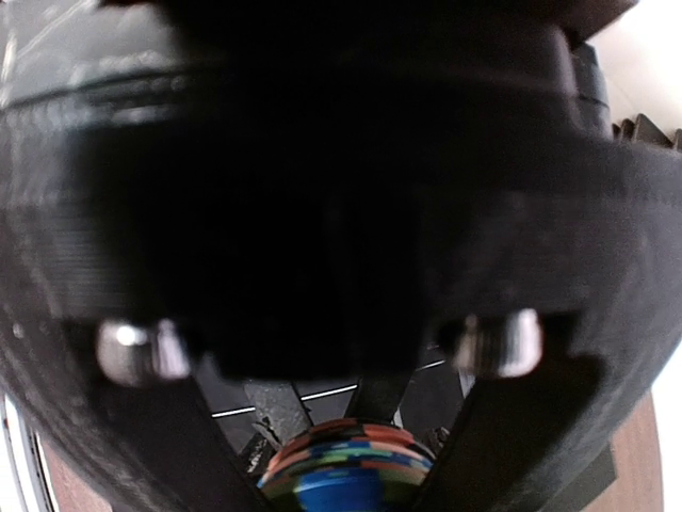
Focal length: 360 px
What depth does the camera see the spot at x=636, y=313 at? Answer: 3.0 centimeters
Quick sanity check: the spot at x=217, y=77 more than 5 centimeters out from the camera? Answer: No
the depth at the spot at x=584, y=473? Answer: 29.0 centimeters
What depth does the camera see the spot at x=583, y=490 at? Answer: 28.2 centimeters
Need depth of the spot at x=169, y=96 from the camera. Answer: 2.4 centimeters
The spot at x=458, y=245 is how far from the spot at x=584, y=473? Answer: 43.9 centimeters
